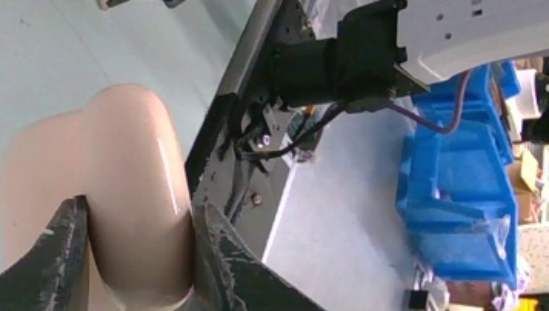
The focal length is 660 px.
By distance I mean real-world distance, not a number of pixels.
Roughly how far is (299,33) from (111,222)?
596 mm

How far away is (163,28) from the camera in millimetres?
525

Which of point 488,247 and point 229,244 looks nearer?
point 229,244

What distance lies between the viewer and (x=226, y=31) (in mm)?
612

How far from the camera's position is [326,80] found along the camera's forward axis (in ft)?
2.07

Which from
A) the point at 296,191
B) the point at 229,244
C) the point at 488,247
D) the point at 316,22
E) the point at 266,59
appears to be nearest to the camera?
the point at 229,244

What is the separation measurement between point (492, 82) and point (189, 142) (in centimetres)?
66.5

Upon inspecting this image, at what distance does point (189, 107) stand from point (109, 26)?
0.11m

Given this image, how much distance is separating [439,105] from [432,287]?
0.879 ft

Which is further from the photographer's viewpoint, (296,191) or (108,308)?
(296,191)

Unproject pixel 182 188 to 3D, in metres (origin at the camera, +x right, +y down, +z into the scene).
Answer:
(-0.021, 0.007, 0.148)

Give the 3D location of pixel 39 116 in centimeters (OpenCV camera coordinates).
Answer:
(-14.9, -2.5, 40.1)

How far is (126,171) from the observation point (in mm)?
142

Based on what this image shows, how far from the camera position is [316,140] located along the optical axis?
29.31 inches

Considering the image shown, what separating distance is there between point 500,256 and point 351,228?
273 millimetres

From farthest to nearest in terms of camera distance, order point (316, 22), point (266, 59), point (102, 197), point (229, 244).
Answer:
point (316, 22) → point (266, 59) → point (102, 197) → point (229, 244)

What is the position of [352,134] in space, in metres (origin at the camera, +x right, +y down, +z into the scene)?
(0.093, -0.027, 0.853)

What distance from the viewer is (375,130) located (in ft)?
3.04

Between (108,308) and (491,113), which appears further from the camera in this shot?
(491,113)

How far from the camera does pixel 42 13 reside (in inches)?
16.10

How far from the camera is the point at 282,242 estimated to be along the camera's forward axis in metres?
0.67

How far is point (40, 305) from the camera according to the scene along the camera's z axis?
0.08m

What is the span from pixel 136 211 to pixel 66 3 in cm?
32.9
